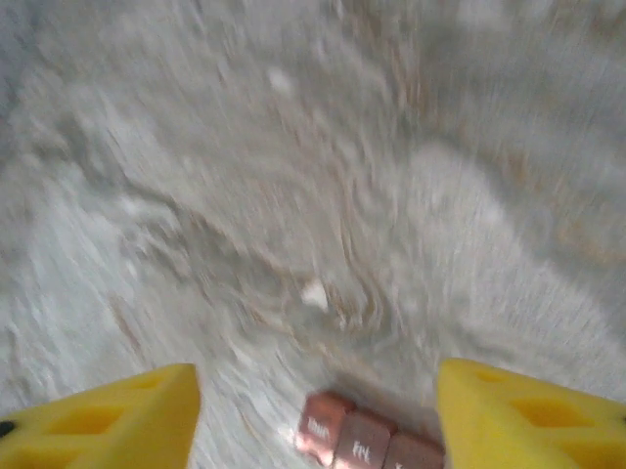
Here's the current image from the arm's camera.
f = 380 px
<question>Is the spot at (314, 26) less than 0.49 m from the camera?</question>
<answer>yep</answer>
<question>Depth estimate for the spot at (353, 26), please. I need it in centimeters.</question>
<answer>29.4 cm</answer>
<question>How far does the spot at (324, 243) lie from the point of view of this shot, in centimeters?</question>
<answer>27.8 cm</answer>
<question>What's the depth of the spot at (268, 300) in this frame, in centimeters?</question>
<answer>29.2 cm</answer>
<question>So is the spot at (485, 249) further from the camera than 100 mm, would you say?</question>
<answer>yep</answer>
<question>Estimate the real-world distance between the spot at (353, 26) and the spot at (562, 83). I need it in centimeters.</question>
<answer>15.4 cm</answer>
